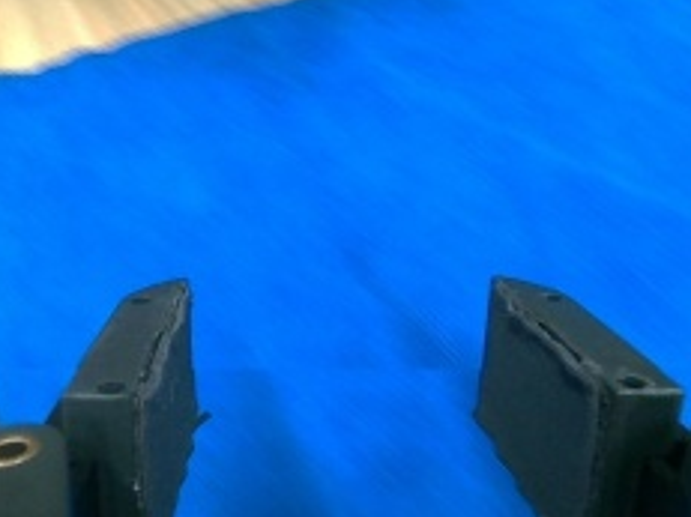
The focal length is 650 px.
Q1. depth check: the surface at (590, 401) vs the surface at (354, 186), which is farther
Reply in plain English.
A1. Between the surface at (354, 186) and the surface at (590, 401), the one that lies farther from the camera is the surface at (354, 186).

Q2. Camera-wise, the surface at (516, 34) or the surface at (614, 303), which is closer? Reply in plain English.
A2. Looking at the surface at (516, 34) and the surface at (614, 303), what sits nearer the lens is the surface at (614, 303).

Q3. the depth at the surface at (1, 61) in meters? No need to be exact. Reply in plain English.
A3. Along the camera's viewing axis, the surface at (1, 61) is 0.21 m out.

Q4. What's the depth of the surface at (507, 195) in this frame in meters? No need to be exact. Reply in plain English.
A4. The distance between the camera and the surface at (507, 195) comes out to 0.20 m.

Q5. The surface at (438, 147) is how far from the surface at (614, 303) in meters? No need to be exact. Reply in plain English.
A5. The surface at (614, 303) and the surface at (438, 147) are 0.07 m apart.

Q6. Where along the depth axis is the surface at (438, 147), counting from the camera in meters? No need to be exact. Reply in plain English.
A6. The surface at (438, 147) sits 0.21 m from the camera.

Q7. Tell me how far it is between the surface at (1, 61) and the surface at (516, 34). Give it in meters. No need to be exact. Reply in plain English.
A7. A straight line from the surface at (1, 61) to the surface at (516, 34) would be 0.18 m long.

